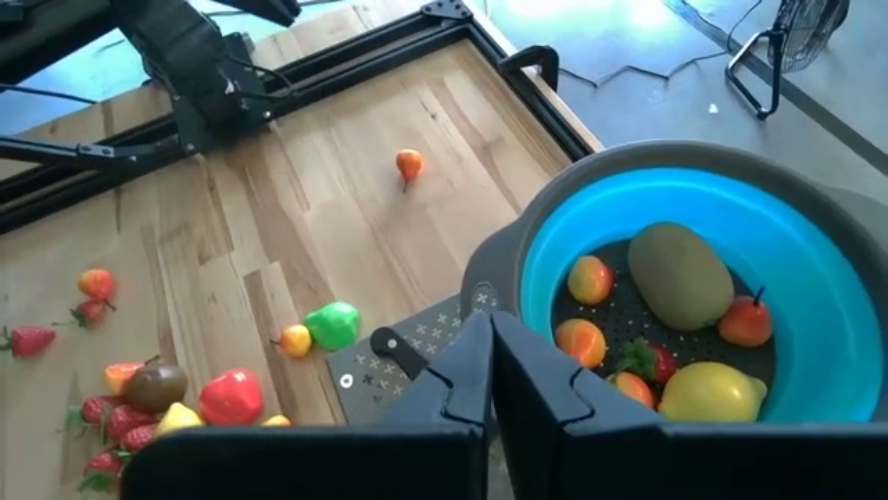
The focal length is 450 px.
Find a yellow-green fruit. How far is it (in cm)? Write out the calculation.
Pixel: (711, 393)
Edge pixels: (663, 391), (766, 391)
Size in pixels = 766 - 663 = 103 px
Physical size ≈ 5.6 cm
Depth = focal length · physical size / size in pixels = 450 · 5.6 / 103 = 24.5 cm
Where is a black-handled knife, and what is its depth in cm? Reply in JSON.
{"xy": [390, 346], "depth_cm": 30.3}
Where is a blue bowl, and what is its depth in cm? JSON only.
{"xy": [781, 234], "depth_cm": 26.7}
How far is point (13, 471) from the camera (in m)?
0.43
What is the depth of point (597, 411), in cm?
6.1
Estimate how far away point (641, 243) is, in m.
0.29
